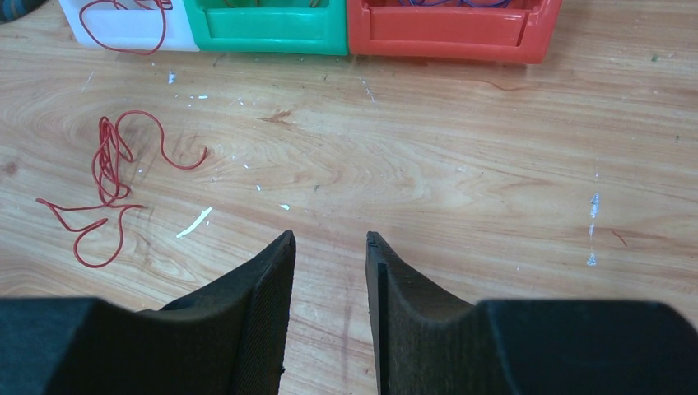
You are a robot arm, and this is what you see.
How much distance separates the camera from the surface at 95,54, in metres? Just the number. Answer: 0.34
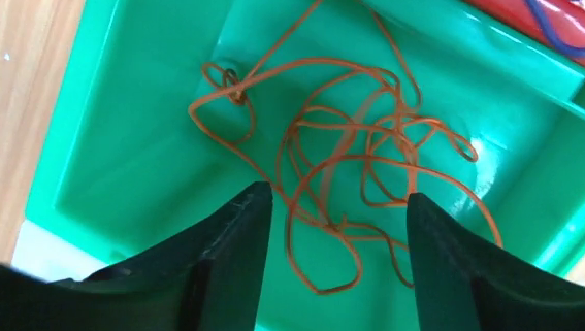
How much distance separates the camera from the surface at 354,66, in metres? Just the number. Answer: 0.18
